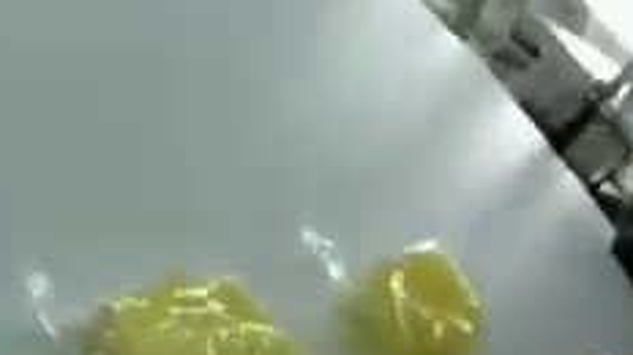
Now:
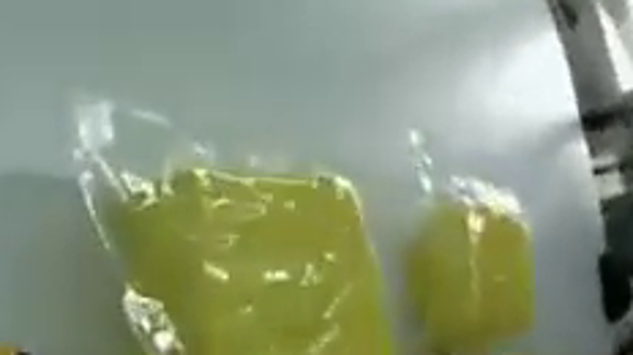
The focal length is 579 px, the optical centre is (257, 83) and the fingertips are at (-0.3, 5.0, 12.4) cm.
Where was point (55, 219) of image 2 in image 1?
[34, 354]
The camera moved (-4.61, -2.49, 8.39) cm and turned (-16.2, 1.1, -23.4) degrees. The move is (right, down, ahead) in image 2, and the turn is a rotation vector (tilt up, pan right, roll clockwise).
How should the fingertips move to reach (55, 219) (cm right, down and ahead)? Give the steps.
Same point in image 1: (34, 354)
Lens distortion: too large to triangulate
Estimated depth ≈ 13.4 cm
Right of the camera ≈ -5.0 cm
Down from the camera ≈ 3.3 cm
Offset = (right, down, depth) − fingertips = (-5.0, 3.3, 13.4) − (-0.3, 5.0, 12.4) = (-4.7, -1.7, 1.0) cm
Between the fingers? maybe
